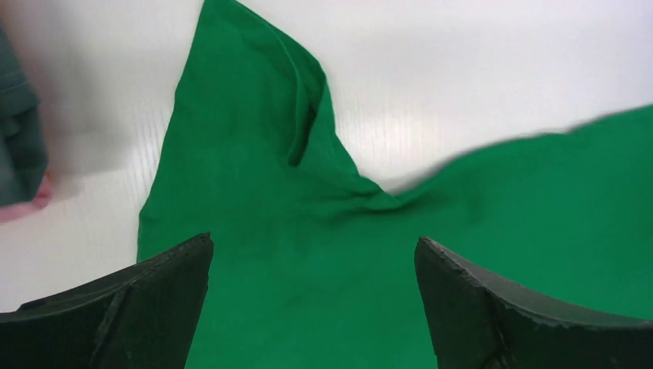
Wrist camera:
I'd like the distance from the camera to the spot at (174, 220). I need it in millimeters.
approx. 256 mm

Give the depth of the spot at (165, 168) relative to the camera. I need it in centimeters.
approx. 24.8 cm

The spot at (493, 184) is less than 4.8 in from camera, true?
nope

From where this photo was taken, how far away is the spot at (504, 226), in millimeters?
approx. 315 mm

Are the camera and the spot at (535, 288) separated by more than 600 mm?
nope

